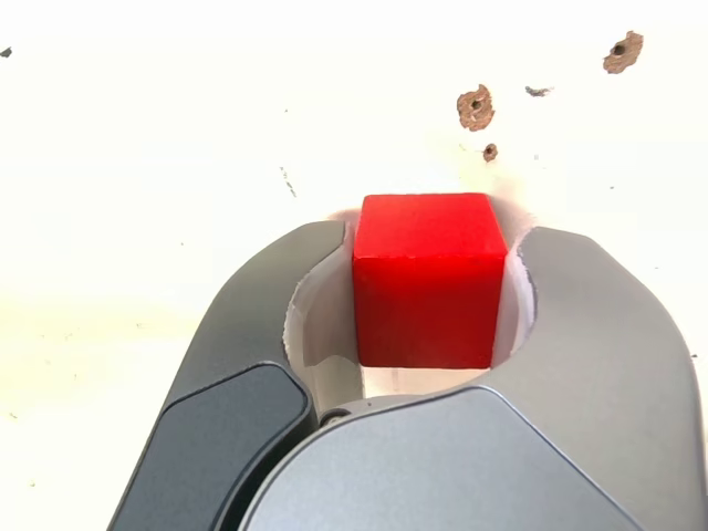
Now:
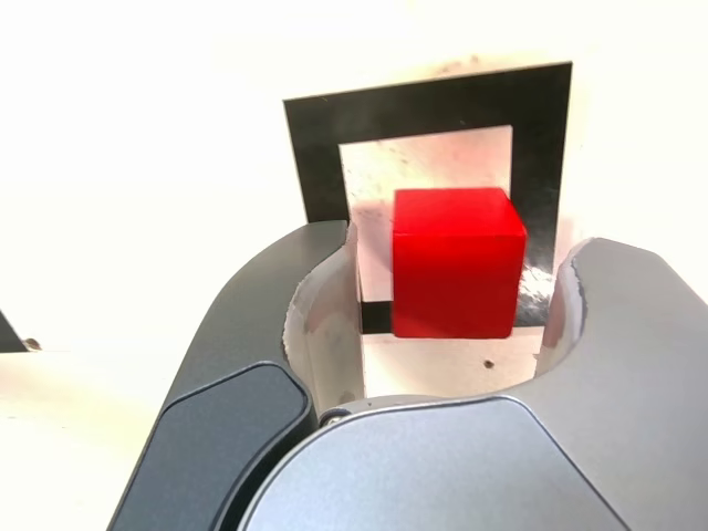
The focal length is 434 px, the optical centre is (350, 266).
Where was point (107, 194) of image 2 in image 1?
out of view
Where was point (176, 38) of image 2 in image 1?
out of view
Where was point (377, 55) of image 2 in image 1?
out of view
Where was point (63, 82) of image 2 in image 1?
out of view
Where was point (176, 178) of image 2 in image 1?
out of view
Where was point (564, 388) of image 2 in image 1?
on the gripper
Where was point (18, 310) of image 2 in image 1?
out of view
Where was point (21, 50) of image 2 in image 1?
out of view
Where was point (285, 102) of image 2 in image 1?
out of view
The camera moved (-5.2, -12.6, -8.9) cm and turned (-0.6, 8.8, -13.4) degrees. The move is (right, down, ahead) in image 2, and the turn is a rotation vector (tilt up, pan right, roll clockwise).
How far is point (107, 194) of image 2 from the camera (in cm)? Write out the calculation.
In image 1: out of view, so can't triangulate
Depth by eye ≈ 17.6 cm
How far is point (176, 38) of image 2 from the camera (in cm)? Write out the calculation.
In image 1: out of view, so can't triangulate
Depth by eye ≈ 14.2 cm
